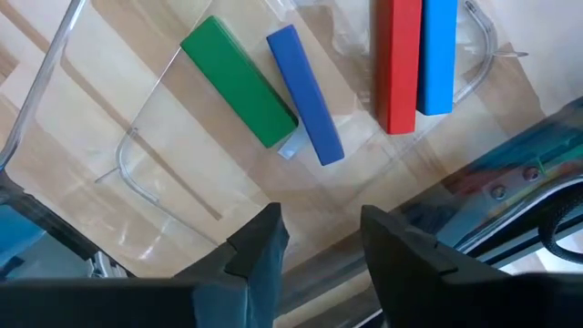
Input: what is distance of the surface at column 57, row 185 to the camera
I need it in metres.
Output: 0.214 m
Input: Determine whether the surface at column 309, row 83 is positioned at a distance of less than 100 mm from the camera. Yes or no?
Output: no
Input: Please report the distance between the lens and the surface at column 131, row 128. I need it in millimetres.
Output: 194 mm
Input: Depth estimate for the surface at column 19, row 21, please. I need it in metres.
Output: 0.169 m
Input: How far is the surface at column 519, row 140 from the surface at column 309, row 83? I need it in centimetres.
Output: 14.2 cm
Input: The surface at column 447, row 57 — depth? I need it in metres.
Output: 0.145 m
